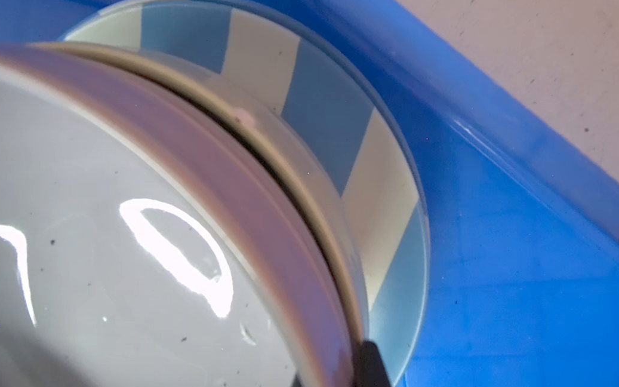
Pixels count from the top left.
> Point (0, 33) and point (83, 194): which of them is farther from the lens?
point (0, 33)
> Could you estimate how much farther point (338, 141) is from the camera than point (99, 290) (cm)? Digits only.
2.2
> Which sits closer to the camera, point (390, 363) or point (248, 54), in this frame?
point (248, 54)
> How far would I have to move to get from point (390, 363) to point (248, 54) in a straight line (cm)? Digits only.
13.6
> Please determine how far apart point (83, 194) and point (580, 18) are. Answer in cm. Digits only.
21.0
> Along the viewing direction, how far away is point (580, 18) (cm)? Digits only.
16.9
